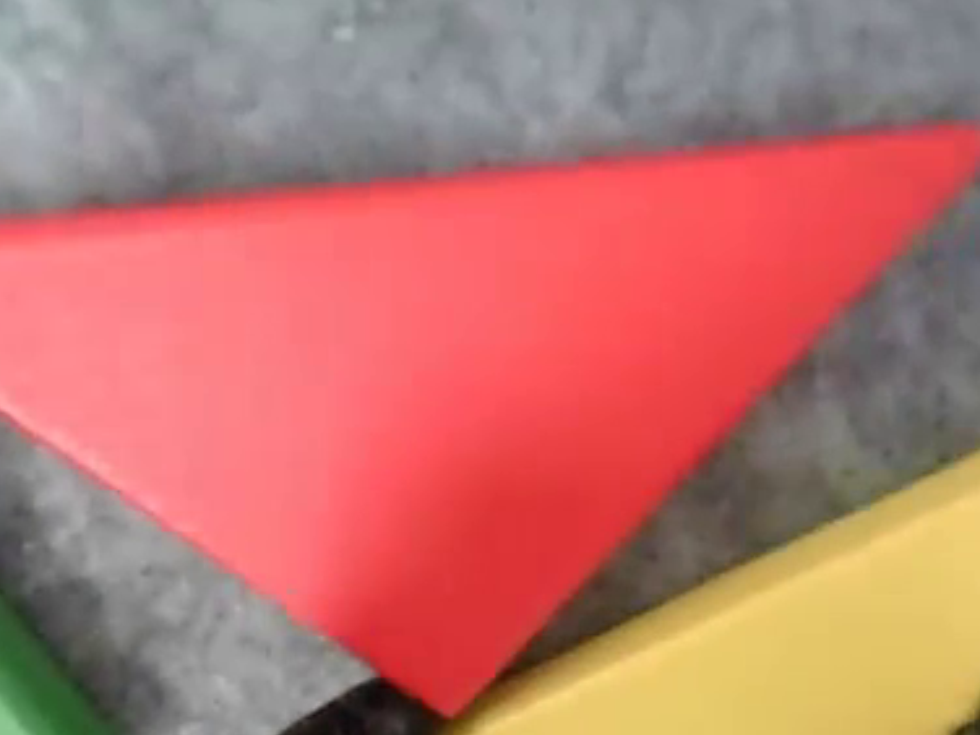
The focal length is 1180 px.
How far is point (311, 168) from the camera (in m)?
0.100
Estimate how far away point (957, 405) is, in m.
0.107
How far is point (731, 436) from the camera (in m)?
0.108
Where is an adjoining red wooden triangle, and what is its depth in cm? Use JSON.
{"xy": [407, 400], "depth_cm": 10.0}
